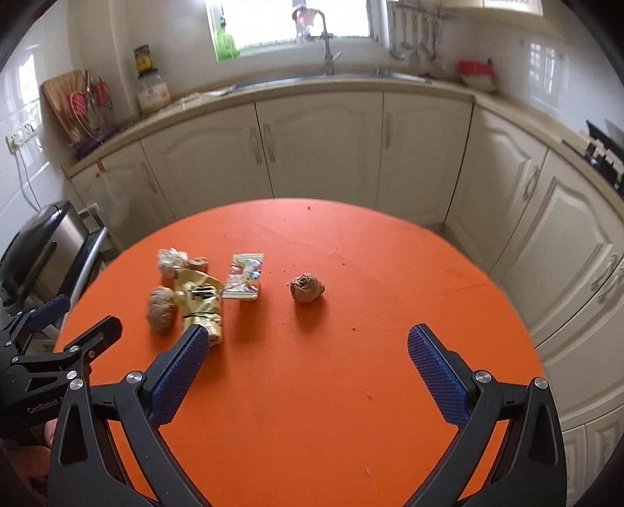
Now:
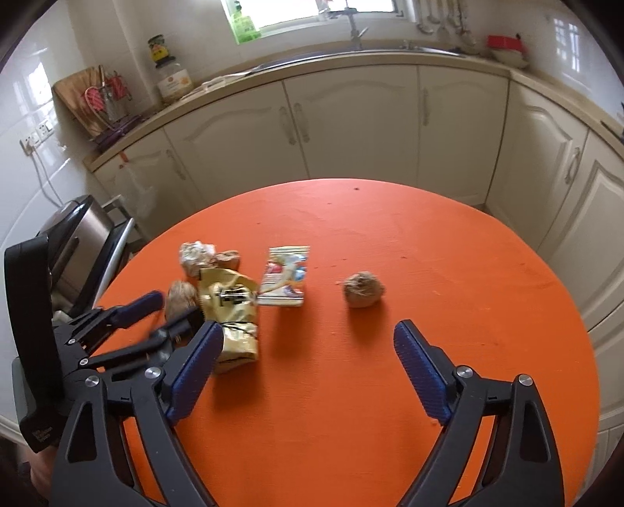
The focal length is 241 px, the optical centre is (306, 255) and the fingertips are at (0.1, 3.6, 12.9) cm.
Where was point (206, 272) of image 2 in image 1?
[181, 273]
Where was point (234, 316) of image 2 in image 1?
[203, 308]
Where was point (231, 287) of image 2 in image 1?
[201, 285]
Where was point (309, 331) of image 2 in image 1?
[263, 320]
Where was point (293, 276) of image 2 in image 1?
[251, 276]
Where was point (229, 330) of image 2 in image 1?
[199, 318]
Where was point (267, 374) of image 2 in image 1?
[229, 355]
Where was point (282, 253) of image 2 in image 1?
[243, 259]
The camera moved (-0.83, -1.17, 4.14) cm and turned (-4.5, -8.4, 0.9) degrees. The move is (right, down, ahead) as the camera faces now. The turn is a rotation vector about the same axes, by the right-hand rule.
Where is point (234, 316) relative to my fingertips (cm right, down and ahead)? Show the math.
In image 1: (203, 308)
Lens distortion: small
With the camera's turn undone = (203, 308) rotated by (4.5, 8.4, -0.9) degrees = (244, 288)
Parallax in y = 288 - 316 = -28 px
Pixels from centre = 288 - 255 = 33 px
Depth = (focal length × move down - pixels from centre × move ahead) / parallax = (241 × (-1.17) - 33 × 4.14) / (-28) = (-281.97 - 136.62) / (-28) = -418.59 / (-28) = 14.9 cm
Right of the camera ≈ -4.8 cm
Down from the camera ≈ 4.0 cm
From the fingertips = (right, down, depth) - fingertips = (-4.8, 4.0, 14.9) - (0.1, 3.6, 12.9) = (-4.9, 0.4, 2.0) cm
Is that point where the fingertips would close? no
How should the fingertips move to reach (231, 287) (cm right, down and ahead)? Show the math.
In image 1: (201, 285)
Lens distortion: too large to triangulate
Estimated depth ≈ 17.2 cm
Right of the camera ≈ -5.6 cm
Down from the camera ≈ 2.4 cm
From the fingertips = (right, down, depth) - fingertips = (-5.6, 2.4, 17.2) - (0.1, 3.6, 12.9) = (-5.7, -1.2, 4.3) cm
Is that point where the fingertips would close? no
